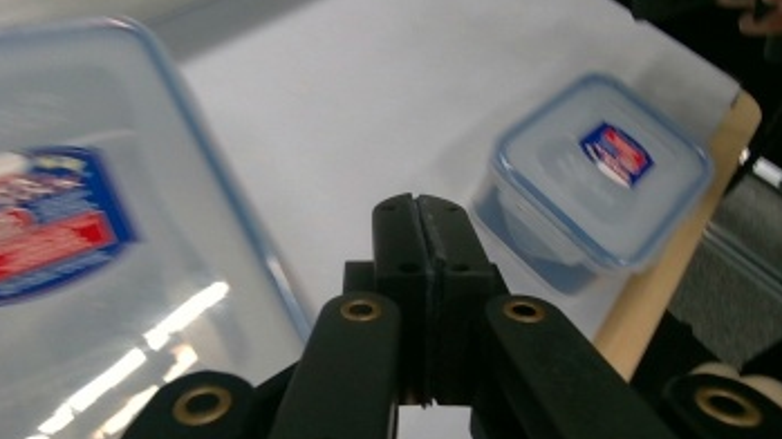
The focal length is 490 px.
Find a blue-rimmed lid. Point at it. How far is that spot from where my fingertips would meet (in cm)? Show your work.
Where the fingertips would meet: at (402, 227), depth ≈ 10.8 cm
Blue-rimmed lid: at (599, 164), depth ≈ 24.6 cm
Forward = object depth − fingertip depth = 24.6 − 10.8 = 13.8 cm
Right of the fingertips ≈ 10.6 cm
Down from the fingertips ≈ -3.8 cm
Total distance = √(forward² + right² + down²) = √(13.8² + 10.6² + (-3.8)²) = 17.8 cm
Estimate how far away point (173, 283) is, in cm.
21.9
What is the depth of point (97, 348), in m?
0.198
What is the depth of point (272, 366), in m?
0.210
